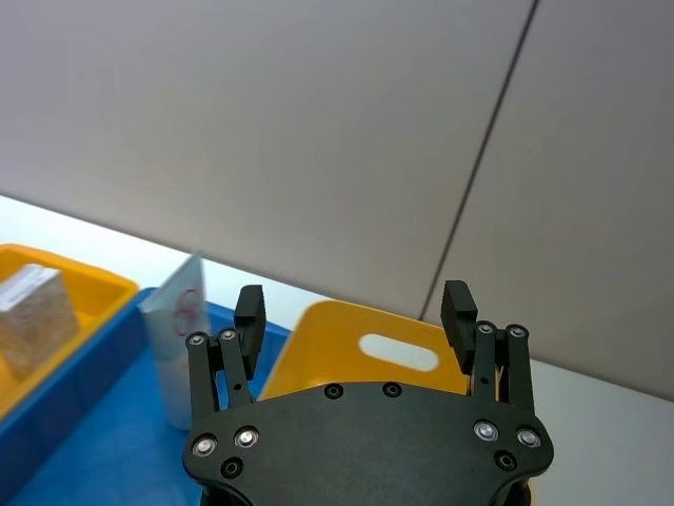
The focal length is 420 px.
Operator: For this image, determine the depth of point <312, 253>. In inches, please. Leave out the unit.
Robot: 21.8
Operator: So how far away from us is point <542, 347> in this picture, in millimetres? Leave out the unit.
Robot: 531
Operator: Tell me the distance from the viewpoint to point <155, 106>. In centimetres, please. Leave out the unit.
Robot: 48.8
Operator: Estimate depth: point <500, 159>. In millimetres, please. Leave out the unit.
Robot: 409
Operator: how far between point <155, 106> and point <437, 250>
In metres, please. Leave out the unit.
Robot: 0.377
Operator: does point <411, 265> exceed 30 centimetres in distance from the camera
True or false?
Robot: true
